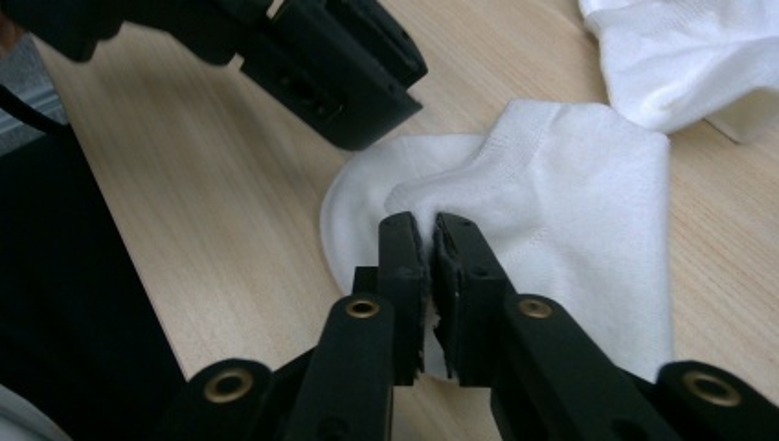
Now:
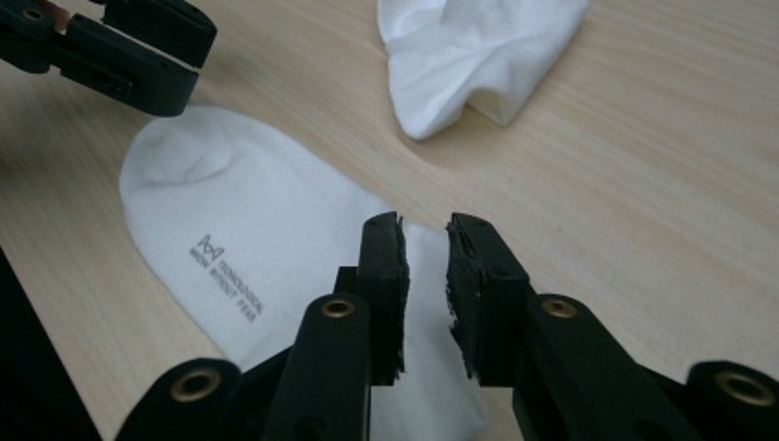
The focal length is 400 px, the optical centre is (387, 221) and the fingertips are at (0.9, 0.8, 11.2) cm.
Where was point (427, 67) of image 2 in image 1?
[645, 51]
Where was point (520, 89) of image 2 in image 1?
out of view
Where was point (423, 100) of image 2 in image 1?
[643, 90]
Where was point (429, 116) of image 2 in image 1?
[649, 111]
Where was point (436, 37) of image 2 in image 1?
[657, 17]
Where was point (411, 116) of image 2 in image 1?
[630, 107]
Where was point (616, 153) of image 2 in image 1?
out of view
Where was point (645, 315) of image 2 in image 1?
out of view
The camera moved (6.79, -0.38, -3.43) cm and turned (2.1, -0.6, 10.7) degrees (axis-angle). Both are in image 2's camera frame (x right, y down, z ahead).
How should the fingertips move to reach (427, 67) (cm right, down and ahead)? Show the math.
In image 1: (645, 51)
Lens distortion: small
With the camera's turn undone = (645, 51) rotated by (-2.1, 0.6, -10.7) degrees = (612, 22)
Disparity in x = 612 - 427 = 185 px
Pixels from centre = 612 - 387 = 225 px
Depth = (focal length · move right - pixels from centre · move ahead) / disparity = (400 · 6.79 - 225 · (-3.43)) / 185 = (2716 - (-771.75)) / 185 = 3487.75 / 185 = 18.9 cm
Right of the camera = (x - centre x) · depth / focal length = (427 - 387) · 18.9 / 400 = 1.9 cm
Down from the camera = (y - centre y) · depth / focal length = (67 - 221) · 18.9 / 400 = -7.3 cm
From the fingertips = (right, down, depth) - fingertips = (1.9, -7.3, 18.9) - (0.9, 0.8, 11.2) = (1.0, -8.1, 7.7) cm
Between the fingers? no
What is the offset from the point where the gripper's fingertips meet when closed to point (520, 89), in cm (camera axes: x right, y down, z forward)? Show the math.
In image 1: out of view, so can't triangulate
Estimated depth ≈ 17.0 cm
Right of the camera = (x - centre x) · depth / focal length = (520 - 387) · 17.0 / 400 = 5.7 cm
Down from the camera = (y - centre y) · depth / focal length = (89 - 221) · 17.0 / 400 = -5.6 cm
From the fingertips = (right, down, depth) - fingertips = (5.7, -5.6, 17.0) - (0.9, 0.8, 11.2) = (4.8, -6.4, 5.8) cm
Between the fingers? no
